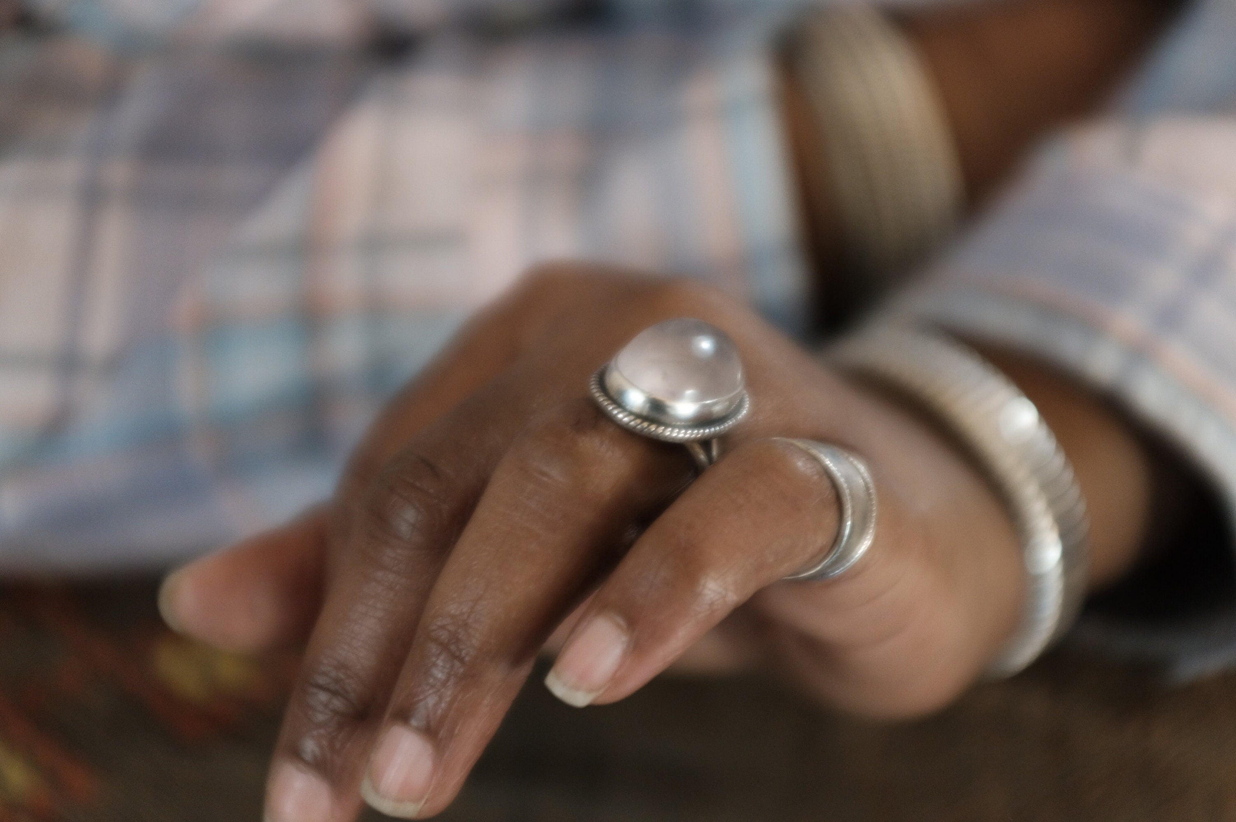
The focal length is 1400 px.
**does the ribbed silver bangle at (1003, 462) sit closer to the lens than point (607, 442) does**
No.

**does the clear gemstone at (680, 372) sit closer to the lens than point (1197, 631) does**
Yes.

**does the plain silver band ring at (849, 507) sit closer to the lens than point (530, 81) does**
Yes.

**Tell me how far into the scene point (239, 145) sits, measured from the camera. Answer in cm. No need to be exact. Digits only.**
27

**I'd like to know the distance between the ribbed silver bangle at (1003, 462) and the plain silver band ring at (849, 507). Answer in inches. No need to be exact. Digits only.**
2

